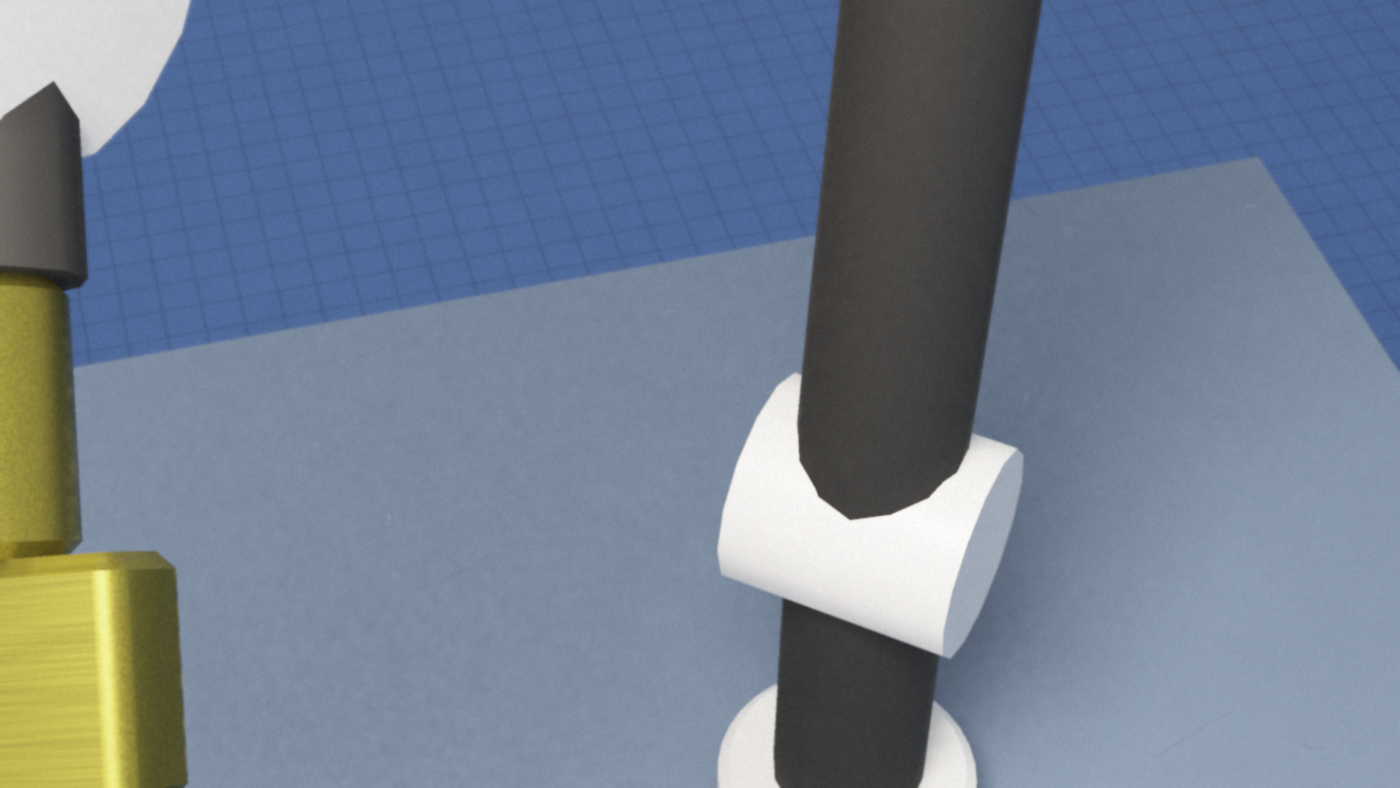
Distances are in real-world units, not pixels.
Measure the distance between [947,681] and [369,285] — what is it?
4.494ft

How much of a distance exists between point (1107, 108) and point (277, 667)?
5.376 feet

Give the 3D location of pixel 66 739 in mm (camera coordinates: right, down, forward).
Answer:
(-111, 60, 456)

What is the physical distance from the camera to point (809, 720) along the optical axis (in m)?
0.929

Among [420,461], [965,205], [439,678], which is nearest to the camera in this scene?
[965,205]

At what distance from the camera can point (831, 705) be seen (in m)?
0.915

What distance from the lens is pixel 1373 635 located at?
107.8 centimetres

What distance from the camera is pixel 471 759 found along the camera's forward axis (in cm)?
102.6

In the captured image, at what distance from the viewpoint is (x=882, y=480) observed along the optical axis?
0.834 meters

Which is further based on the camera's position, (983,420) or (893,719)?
(983,420)

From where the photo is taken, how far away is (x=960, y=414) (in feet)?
2.716

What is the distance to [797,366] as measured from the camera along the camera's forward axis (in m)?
1.182

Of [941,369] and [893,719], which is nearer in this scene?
[941,369]

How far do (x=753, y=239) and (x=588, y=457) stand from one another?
1.278 m

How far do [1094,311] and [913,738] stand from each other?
33.2 centimetres

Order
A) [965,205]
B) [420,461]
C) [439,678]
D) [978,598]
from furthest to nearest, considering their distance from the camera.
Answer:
[420,461], [439,678], [978,598], [965,205]

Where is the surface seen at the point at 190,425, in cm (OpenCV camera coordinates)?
(-22.4, 1.4, 115.0)

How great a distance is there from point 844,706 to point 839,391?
0.147m

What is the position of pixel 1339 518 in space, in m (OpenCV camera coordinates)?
(0.275, 0.054, 1.123)

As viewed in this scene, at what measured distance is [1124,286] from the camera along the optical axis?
1223mm

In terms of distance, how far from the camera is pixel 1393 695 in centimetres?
105.7
